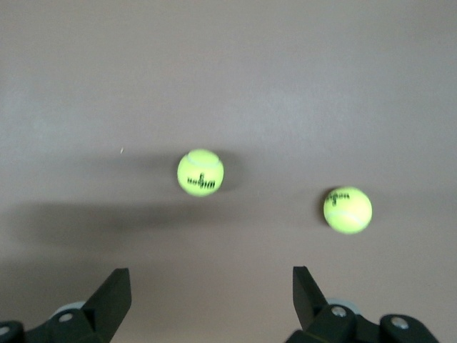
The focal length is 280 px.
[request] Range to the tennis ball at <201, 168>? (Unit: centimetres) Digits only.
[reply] 38.9
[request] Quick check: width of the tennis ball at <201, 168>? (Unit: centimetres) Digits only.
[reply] 6.6
